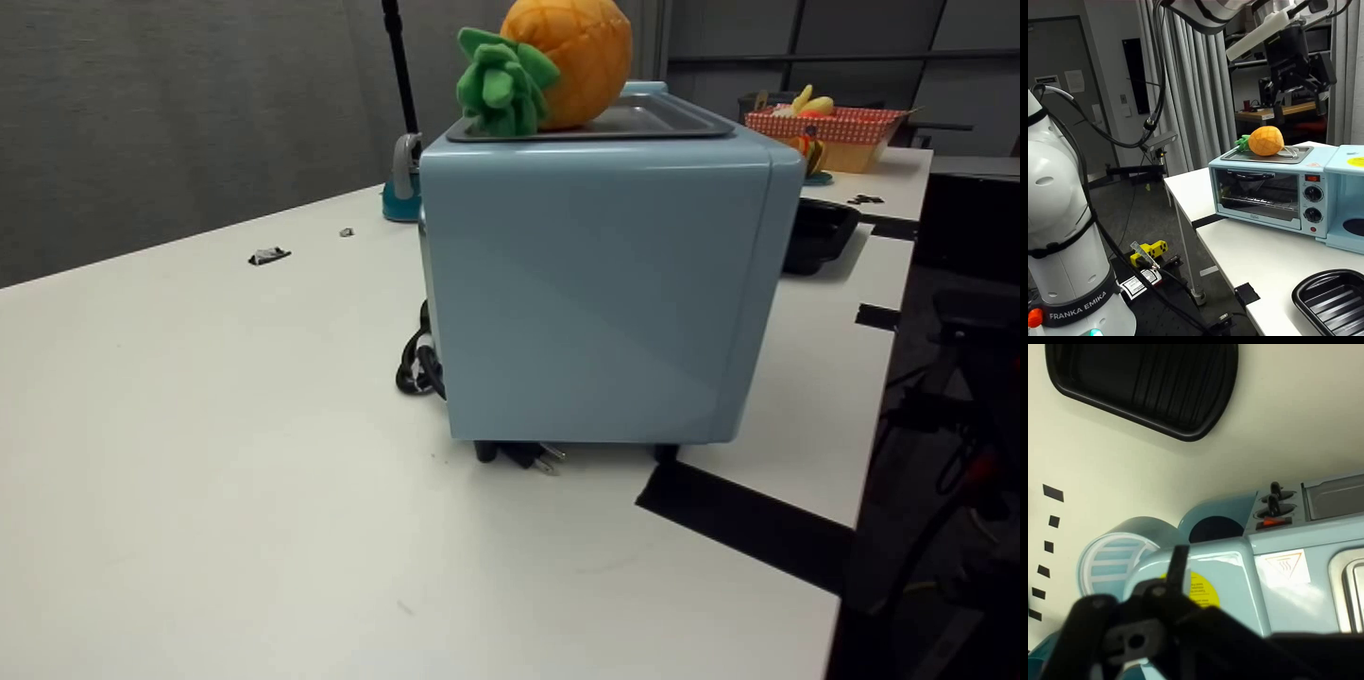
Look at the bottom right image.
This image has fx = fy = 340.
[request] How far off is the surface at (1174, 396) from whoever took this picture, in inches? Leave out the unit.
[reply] 18.3
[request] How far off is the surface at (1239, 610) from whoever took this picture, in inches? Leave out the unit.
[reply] 9.8
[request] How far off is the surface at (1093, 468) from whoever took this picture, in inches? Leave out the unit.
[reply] 20.9
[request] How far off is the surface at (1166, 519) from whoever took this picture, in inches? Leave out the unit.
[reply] 20.6
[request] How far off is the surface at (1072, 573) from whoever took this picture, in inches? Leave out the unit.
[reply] 23.8
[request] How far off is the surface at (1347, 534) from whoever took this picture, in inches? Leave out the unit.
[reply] 8.8
